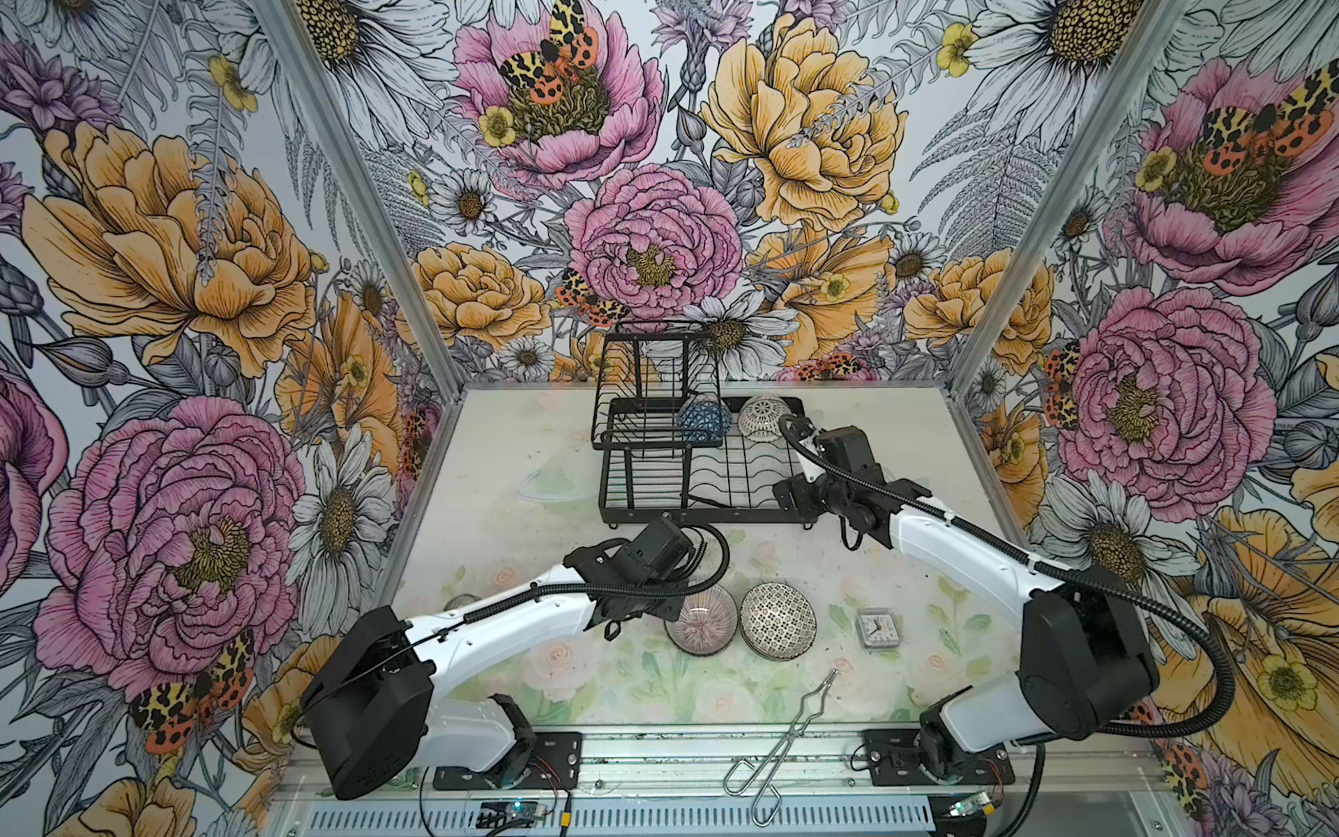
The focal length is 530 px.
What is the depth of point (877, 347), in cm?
120.7
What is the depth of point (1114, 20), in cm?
75.0
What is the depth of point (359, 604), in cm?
92.8
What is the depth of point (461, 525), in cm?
100.6
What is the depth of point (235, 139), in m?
0.67
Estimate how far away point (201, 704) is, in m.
0.62
